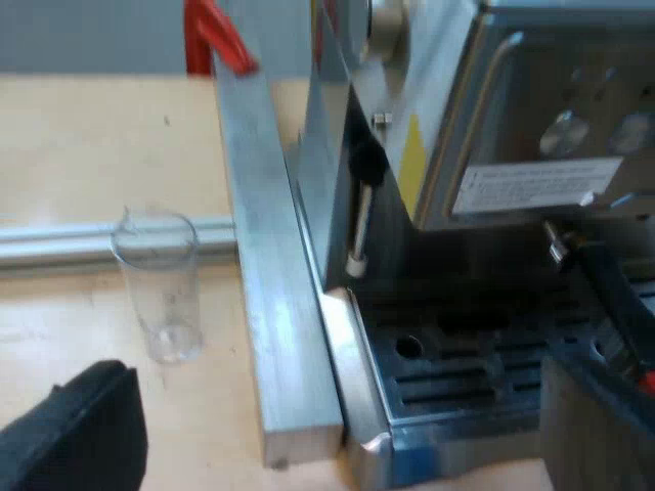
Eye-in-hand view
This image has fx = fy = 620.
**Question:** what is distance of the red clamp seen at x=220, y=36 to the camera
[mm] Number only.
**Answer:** 614

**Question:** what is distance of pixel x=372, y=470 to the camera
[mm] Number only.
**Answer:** 396

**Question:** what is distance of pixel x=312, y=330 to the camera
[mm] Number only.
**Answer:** 436

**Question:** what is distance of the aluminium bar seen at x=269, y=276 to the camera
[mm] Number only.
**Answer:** 463

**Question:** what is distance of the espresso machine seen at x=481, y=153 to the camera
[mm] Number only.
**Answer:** 237

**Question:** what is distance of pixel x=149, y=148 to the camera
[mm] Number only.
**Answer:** 608

